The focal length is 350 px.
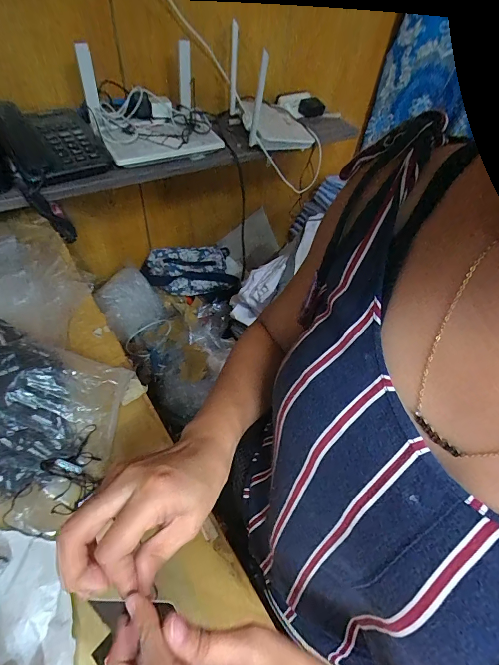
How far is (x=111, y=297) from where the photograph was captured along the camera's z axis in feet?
2.69

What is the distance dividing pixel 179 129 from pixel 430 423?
0.74 metres

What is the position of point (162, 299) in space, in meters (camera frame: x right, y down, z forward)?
(-0.248, -0.094, 1.000)

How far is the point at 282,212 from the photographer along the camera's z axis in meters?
1.26

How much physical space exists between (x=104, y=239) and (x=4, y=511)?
0.76m

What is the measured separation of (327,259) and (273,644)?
0.23m

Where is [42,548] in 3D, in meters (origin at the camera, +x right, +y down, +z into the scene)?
(-0.192, 0.200, 0.326)

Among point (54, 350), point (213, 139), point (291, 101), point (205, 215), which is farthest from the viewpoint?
point (205, 215)

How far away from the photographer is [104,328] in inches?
19.91

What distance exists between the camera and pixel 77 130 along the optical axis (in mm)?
656

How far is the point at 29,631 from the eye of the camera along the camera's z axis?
11.45 inches

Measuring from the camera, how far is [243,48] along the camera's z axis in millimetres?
808

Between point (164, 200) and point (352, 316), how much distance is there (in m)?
0.87

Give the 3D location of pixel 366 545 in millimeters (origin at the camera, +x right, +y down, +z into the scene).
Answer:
(67, 122, 201)

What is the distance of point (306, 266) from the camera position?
1.094 ft

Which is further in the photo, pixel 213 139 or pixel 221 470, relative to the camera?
pixel 213 139

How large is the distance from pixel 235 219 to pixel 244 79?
0.46 metres

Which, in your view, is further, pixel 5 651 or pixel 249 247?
pixel 249 247

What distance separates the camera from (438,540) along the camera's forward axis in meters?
0.17

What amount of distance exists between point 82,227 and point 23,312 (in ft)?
1.47

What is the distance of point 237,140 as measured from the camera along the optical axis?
772 millimetres

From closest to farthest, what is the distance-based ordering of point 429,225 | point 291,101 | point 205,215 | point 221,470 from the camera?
1. point 429,225
2. point 221,470
3. point 291,101
4. point 205,215

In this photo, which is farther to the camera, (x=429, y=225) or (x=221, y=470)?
(x=221, y=470)
